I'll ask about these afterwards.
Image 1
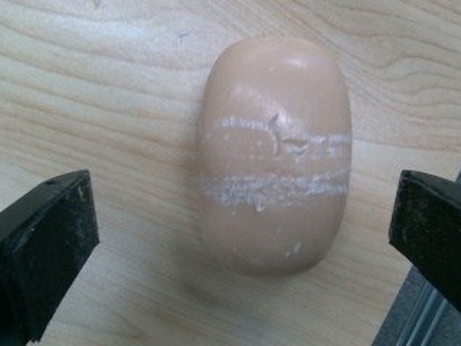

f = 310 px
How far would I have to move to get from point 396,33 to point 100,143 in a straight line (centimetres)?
approximately 13.1cm
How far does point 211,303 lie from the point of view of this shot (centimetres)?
approximately 13.8cm
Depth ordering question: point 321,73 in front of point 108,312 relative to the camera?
yep
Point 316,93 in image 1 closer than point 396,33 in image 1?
yep
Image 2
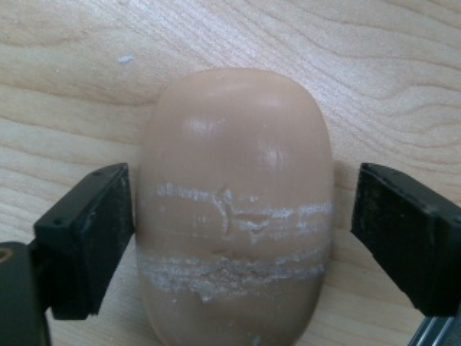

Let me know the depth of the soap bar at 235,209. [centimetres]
approximately 7.2cm
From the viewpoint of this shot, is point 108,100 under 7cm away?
nope
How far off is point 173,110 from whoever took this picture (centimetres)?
approximately 7.6cm
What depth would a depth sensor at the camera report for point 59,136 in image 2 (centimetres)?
approximately 10.2cm
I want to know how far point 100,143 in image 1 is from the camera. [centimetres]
approximately 12.7cm
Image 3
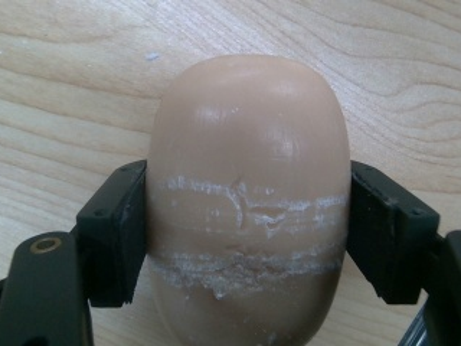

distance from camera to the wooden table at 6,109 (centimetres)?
approximately 10.9cm
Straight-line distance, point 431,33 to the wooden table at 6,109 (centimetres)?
approximately 15.1cm
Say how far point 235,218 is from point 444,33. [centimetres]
approximately 9.9cm
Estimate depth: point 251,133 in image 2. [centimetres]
approximately 7.2cm
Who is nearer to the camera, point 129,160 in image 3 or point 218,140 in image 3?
point 218,140 in image 3
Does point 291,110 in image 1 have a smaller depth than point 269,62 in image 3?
nope
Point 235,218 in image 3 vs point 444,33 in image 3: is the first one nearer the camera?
yep
